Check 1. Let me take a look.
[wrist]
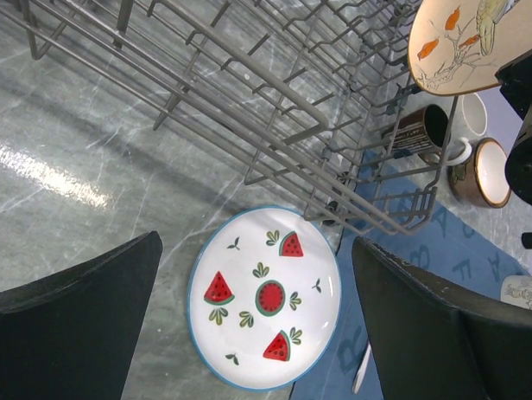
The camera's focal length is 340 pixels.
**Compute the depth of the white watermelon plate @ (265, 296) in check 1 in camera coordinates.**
39.8 cm.

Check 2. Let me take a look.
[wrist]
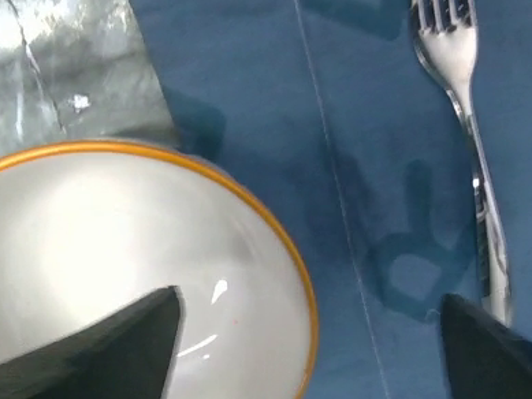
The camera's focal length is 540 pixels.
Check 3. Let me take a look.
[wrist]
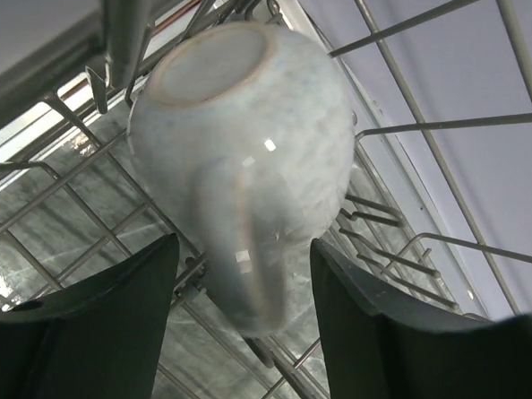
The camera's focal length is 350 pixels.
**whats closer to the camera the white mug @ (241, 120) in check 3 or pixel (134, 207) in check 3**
The white mug @ (241, 120) in check 3.

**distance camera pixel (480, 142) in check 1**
59.0 cm.

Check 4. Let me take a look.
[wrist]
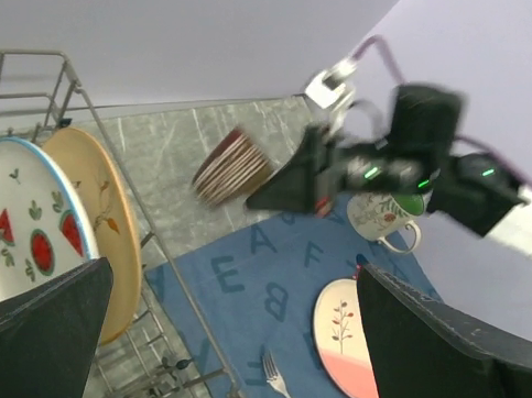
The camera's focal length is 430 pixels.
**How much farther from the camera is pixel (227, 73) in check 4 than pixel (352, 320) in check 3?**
68.6 cm.

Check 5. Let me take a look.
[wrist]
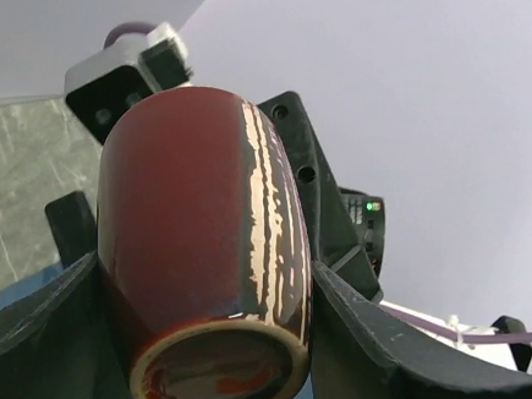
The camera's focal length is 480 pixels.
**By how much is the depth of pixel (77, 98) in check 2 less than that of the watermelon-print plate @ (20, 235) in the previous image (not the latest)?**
19.6 cm.

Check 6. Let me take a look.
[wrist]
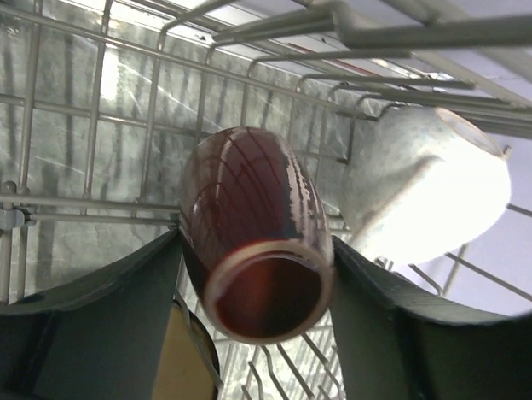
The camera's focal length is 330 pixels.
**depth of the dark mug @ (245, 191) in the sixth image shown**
12.1 cm.

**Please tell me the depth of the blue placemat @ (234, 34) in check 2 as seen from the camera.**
17.8 cm.

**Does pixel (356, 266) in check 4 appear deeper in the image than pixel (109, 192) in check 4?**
Yes.

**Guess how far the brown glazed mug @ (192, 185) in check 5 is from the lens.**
11.9 cm.

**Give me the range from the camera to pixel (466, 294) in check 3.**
40.2 cm.

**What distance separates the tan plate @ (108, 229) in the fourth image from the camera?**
33.9 cm.

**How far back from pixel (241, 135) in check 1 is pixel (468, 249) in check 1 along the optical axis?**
37.3 cm.

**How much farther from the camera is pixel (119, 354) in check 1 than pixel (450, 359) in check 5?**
3.6 cm.

